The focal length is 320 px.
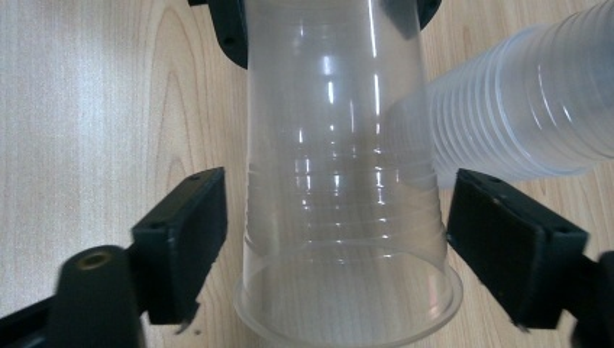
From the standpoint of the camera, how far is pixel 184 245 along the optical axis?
70mm

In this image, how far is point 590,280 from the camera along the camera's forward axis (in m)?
0.060

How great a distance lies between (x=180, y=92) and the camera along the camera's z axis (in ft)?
0.588

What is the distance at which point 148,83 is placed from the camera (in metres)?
0.174

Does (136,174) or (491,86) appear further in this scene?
(136,174)

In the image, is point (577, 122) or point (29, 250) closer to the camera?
point (577, 122)

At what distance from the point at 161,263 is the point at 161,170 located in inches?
4.68

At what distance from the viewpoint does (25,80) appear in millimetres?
156

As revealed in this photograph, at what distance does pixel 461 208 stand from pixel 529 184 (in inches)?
8.61

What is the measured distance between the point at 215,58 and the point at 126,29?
0.049 m

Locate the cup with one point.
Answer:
(341,167)

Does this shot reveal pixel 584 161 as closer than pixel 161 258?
No

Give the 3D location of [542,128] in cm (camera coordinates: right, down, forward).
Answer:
(9.3, -1.8, 12.3)

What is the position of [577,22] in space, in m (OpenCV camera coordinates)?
(0.101, -0.057, 0.117)

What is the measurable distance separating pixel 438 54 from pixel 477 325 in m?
0.204

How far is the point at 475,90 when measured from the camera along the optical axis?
144 millimetres

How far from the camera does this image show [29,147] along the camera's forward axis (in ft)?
0.504

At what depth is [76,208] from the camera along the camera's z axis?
15.7 centimetres
